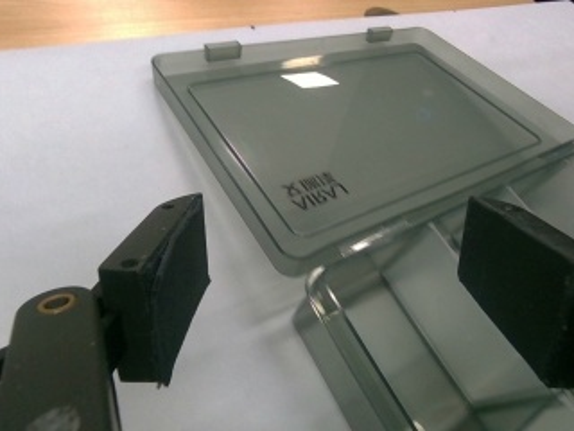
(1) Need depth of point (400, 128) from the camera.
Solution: 9 in
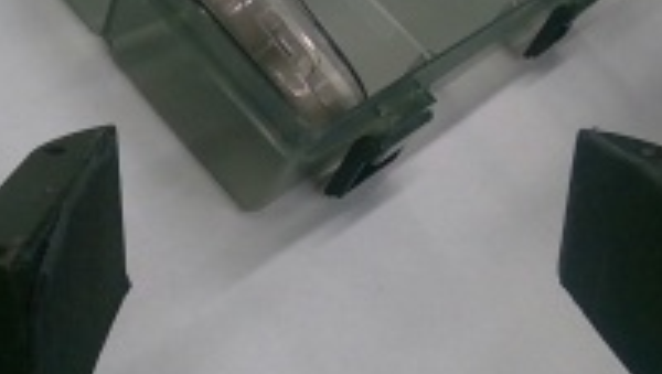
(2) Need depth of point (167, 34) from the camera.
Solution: 7 in
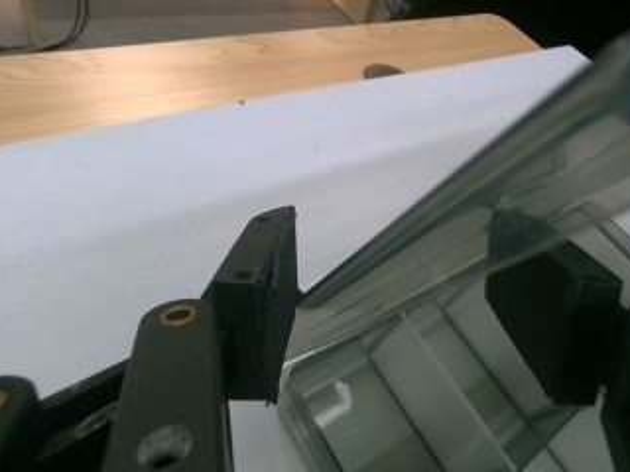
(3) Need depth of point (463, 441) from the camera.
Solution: 6 in
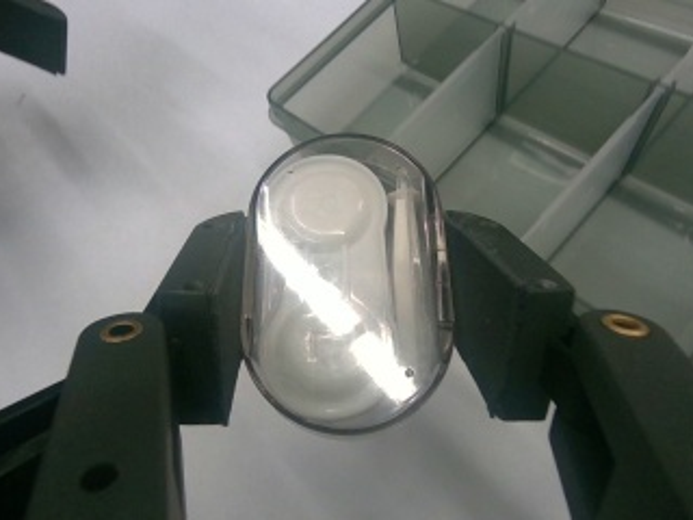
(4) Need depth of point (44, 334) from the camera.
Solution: 7 in
